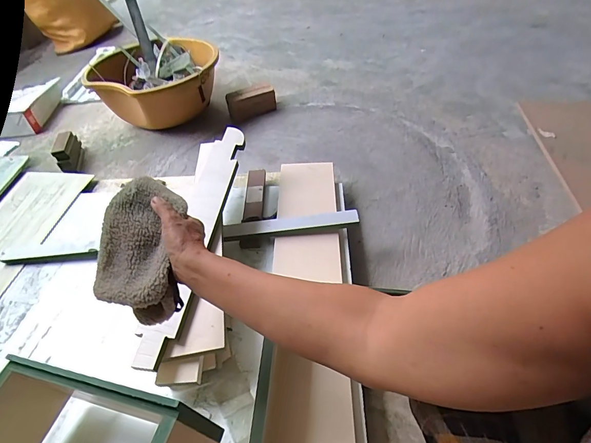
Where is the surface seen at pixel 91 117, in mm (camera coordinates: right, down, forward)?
(-708, -361, 1242)

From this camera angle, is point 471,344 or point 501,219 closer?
point 471,344

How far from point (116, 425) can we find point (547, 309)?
1.977 ft

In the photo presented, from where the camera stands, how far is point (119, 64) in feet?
3.766

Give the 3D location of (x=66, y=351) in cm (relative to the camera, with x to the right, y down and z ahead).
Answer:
(-41.5, 23.6, 64.8)

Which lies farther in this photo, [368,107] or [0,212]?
[368,107]

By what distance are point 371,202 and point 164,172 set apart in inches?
23.16

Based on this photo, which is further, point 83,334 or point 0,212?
point 0,212

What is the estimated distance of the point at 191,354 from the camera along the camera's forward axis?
1.853 ft

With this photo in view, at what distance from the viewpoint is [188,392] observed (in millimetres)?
579

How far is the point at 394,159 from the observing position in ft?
3.404

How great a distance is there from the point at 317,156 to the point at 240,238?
41.6 cm

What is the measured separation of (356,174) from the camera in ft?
3.260

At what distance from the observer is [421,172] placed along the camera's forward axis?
38.74 inches

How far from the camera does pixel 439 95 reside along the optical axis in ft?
3.908

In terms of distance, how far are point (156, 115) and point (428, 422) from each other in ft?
3.536

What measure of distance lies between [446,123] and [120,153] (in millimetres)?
1007

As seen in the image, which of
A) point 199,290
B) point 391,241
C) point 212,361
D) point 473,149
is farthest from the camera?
point 473,149

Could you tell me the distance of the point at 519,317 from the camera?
0.216m

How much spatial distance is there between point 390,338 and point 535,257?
0.119 m

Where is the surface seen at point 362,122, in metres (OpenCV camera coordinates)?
(0.218, -0.320, 1.154)

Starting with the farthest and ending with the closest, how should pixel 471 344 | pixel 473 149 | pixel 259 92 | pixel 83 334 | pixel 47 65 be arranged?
pixel 47 65 > pixel 259 92 > pixel 473 149 > pixel 83 334 > pixel 471 344

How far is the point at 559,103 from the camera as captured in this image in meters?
1.037
